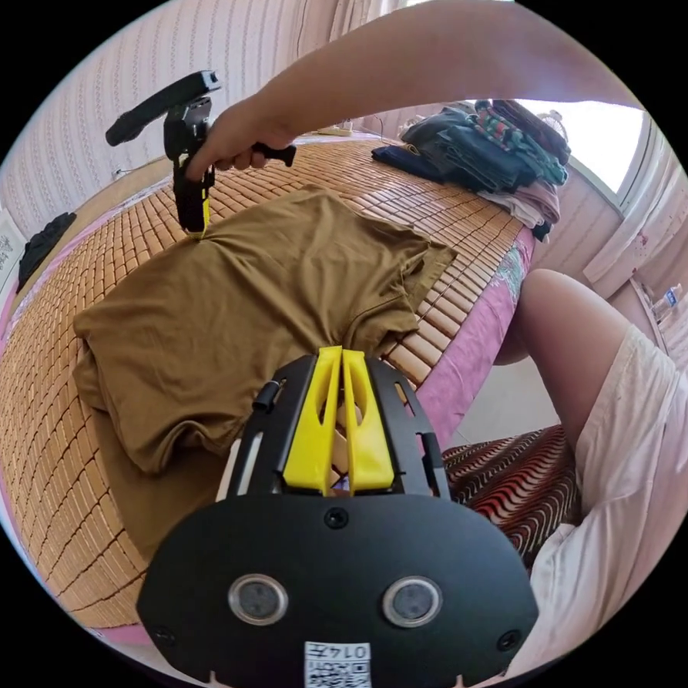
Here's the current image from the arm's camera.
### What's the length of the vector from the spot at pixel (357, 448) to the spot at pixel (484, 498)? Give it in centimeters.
31.4 cm

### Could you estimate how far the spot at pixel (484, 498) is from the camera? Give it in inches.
8.8 in

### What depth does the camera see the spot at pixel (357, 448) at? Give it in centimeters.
6.9 cm

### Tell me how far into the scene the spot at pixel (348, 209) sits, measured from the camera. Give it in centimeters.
31.7 cm

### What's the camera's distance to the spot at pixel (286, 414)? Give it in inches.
3.1 in

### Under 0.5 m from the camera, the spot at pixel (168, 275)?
yes

